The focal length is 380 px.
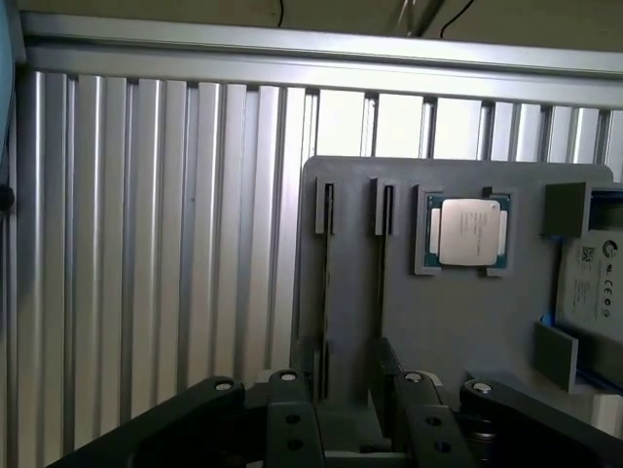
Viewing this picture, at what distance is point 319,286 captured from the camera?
0.259 m

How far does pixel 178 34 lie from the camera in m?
0.252

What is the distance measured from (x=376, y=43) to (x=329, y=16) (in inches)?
38.10

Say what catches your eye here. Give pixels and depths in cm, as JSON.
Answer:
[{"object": "hard drive", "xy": [593, 283], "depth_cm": 22.1}, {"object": "CPU", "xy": [466, 230], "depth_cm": 23.9}, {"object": "ram", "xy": [325, 293], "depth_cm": 25.0}, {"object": "grey holder", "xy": [458, 322], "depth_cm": 25.8}]

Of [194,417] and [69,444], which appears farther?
[69,444]

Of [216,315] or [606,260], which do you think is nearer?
[606,260]

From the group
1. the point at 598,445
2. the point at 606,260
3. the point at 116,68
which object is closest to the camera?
the point at 598,445

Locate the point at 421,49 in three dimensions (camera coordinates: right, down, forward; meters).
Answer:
(0.074, -0.127, 0.255)

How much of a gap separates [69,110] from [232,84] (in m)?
0.112

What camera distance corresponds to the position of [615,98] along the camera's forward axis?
25.9 cm

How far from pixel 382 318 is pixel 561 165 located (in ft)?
0.519

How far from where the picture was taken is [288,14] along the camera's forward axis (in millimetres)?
1082

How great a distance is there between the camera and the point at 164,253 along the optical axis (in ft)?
0.865

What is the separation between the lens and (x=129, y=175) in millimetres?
261

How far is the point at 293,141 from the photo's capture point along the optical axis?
26.0 centimetres

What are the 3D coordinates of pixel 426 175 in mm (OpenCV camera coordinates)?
(76, -41, 250)

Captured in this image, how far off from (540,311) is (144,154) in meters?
0.290

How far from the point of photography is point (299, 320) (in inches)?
10.33
